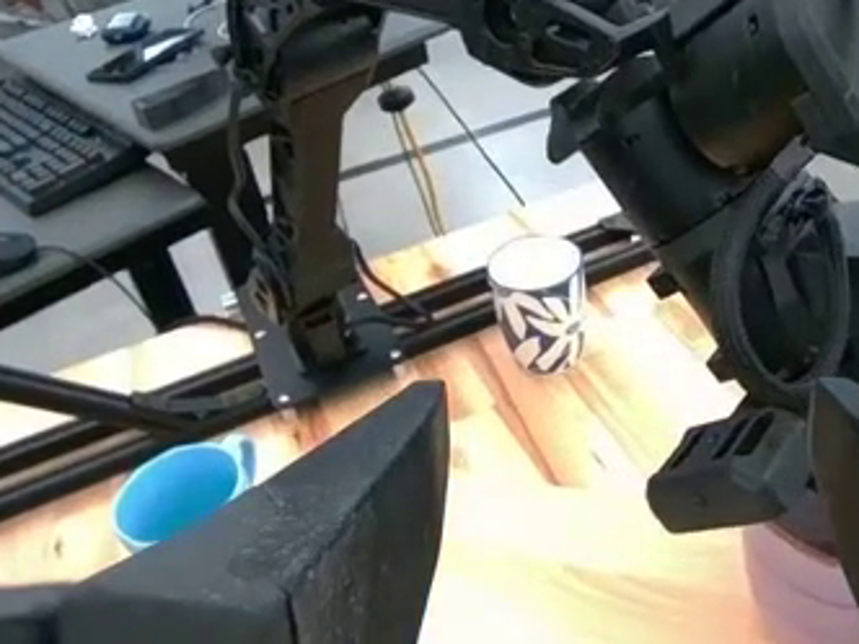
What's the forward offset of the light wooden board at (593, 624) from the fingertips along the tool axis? Around 9.1 in.
